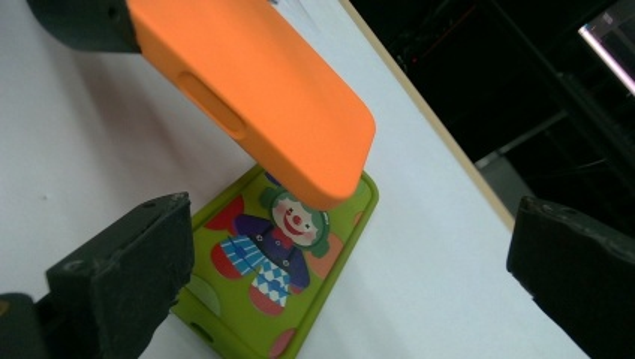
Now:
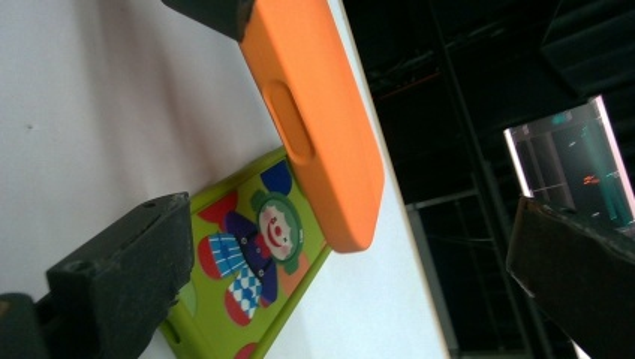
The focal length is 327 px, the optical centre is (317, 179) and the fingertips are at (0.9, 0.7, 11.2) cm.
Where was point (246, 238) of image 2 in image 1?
[261, 235]
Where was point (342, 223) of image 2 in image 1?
[303, 180]
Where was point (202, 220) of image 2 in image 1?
[210, 230]
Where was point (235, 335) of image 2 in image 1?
[270, 325]
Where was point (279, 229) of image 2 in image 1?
[298, 218]
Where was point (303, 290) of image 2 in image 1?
[340, 268]
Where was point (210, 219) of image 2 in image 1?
[218, 227]
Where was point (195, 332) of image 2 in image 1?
[224, 330]
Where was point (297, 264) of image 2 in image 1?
[327, 245]
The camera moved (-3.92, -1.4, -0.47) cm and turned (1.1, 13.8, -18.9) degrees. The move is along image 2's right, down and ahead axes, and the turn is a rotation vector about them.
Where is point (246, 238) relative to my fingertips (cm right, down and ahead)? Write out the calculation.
In image 1: (261, 235)
Lens distortion: small
Corrected for the turn = (261, 235) rotated by (-1.1, -13.8, 18.9) degrees = (158, 210)
Parallax in x = 158 - 246 = -88 px
Pixels from centre = 158 - 317 = -159 px
Depth = (focal length × move right - pixels from centre × move ahead) / parallax = (327 × (-3.92) - (-159) × (-0.47)) / (-88) = (-1281.84 - 74.73) / (-88) = -1356.57 / (-88) = 15.4 cm
Right of the camera = (x - centre x) × depth / focal length = (246 - 317) × 15.4 / 327 = -3.3 cm
Down from the camera = (y - centre y) × depth / focal length = (238 - 179) × 15.4 / 327 = 2.8 cm
From the fingertips = (right, down, depth) - fingertips = (-3.3, 2.8, 15.4) - (0.9, 0.7, 11.2) = (-4.2, 2.1, 4.2) cm
Would closing now pinch that exact spot? no
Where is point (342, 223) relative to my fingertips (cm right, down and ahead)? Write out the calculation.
In image 1: (303, 180)
Lens distortion: small
Corrected for the turn = (303, 180) rotated by (-1.1, -13.8, 18.9) degrees = (223, 168)
Parallax in x = 223 - 342 = -119 px
Pixels from centre = 223 - 317 = -94 px
Depth = (focal length × move right - pixels from centre × move ahead) / parallax = (327 × (-3.92) - (-94) × (-0.47)) / (-119) = (-1281.84 - 44.18) / (-119) = -1326.02 / (-119) = 11.1 cm
Right of the camera = (x - centre x) × depth / focal length = (342 - 317) × 11.1 / 327 = 0.8 cm
Down from the camera = (y - centre y) × depth / focal length = (223 - 179) × 11.1 / 327 = 1.5 cm
From the fingertips = (right, down, depth) - fingertips = (0.8, 1.5, 11.1) - (0.9, 0.7, 11.2) = (-0.1, 0.8, -0.1) cm
Would closing now pinch that exact spot? yes
